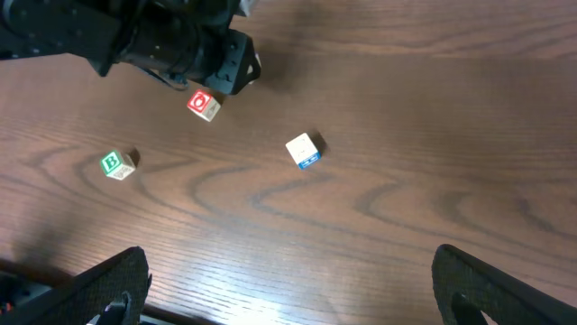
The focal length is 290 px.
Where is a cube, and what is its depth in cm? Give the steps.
Position in the image: (303, 152)
Opposite edges: (292, 157), (313, 144)
Size in pixels = √((313 − 292)² + (157 − 144)²) = 25 px
True size ≈ 3.0 cm
Depth = focal length × true size / size in pixels = 290 × 3.0 / 25 = 34.8 cm
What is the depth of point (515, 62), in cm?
36.6
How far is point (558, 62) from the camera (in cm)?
35.5
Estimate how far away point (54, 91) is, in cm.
52.6
